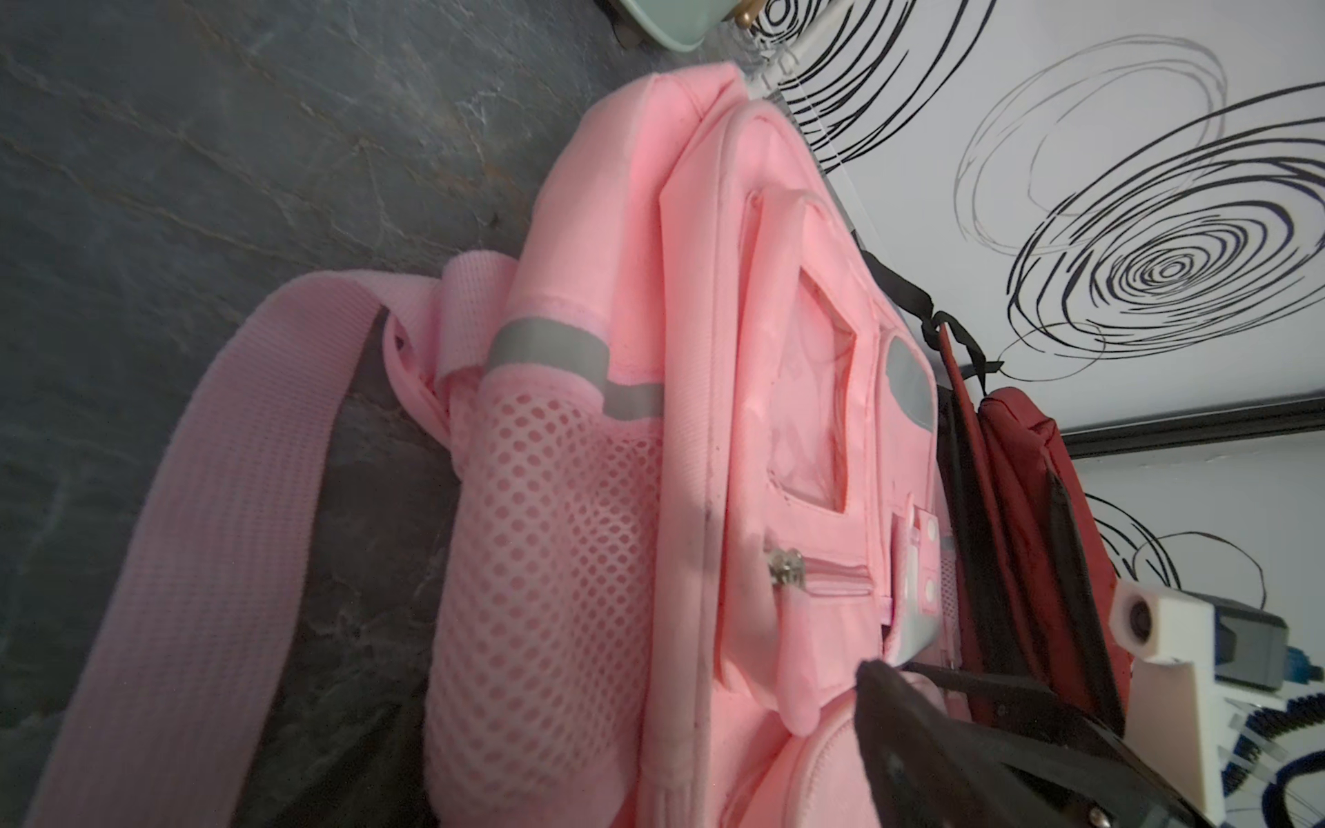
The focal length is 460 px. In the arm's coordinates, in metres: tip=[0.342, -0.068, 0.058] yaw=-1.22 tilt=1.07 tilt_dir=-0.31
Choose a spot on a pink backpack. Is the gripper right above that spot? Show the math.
Pink backpack: pixel (696, 539)
Going straight down, the gripper lands at: (659, 679)
Error right in the image ≈ 0.009 m
Error up in the image ≈ 0.027 m
Image right, in the arm's axes = (cos(yaw), sin(yaw)) = (cos(-1.22), sin(-1.22)) = (0.344, -0.939)
Image up, in the arm's axes = (-sin(yaw), cos(yaw)) = (0.939, 0.344)
Move = error right × image right + error up × image up = 0.009 × (0.344, -0.939) + 0.027 × (0.939, 0.344) = (0.028, 0.001) m
New position = tip + move = (0.342, -0.068) + (0.028, 0.001) = (0.370, -0.067) m
Length of the move = √(0.028² + 0.001²) = 0.028 m
Lined up (within 0.02 m)? 0.028 ≥ 0.02, so no
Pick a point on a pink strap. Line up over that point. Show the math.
Pink strap: pixel (149, 760)
Going straight down, the gripper lands at: (659, 679)
Error right in the image ≈ -0.069 m
Error up in the image ≈ -0.008 m
Image right, in the arm's axes = (cos(yaw), sin(yaw)) = (cos(-1.22), sin(-1.22)) = (0.344, -0.939)
Image up, in the arm's axes = (-sin(yaw), cos(yaw)) = (0.939, 0.344)
Move = error right × image right + error up × image up = -0.069 × (0.344, -0.939) + (-0.008) × (0.939, 0.344) = (-0.031, 0.062) m
New position = tip + move = (0.342, -0.068) + (-0.031, 0.062) = (0.311, -0.006) m
Length of the move = √((-0.031)² + 0.062²) = 0.069 m
Lined up to begin with (within 0.02 m)? 0.069 ≥ 0.02, so no
